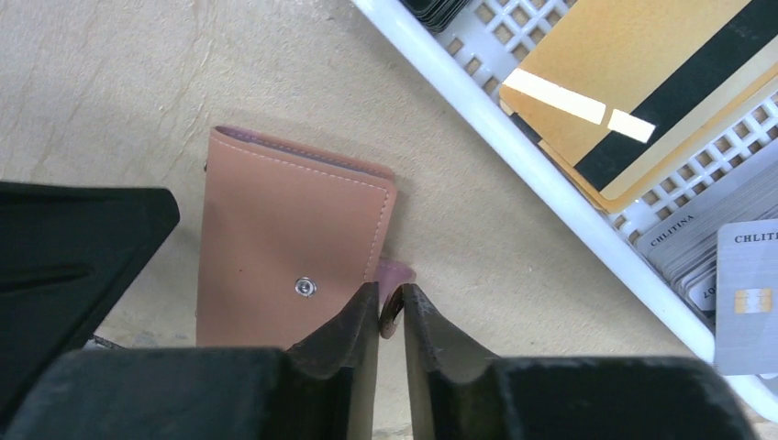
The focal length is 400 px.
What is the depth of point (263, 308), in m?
0.174
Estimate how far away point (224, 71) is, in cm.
15.5
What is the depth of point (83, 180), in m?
0.179
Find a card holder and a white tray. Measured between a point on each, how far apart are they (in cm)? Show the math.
Card holder: pixel (298, 205), depth ≈ 15.5 cm
White tray: pixel (473, 60), depth ≈ 14.5 cm
Difference across the image ≈ 8.5 cm
Depth difference = 15.5 − 14.5 = 1.0 cm
Total distance = √(difference across the image² + depth difference²) = √(8.5² + 1.0²) = 8.6 cm
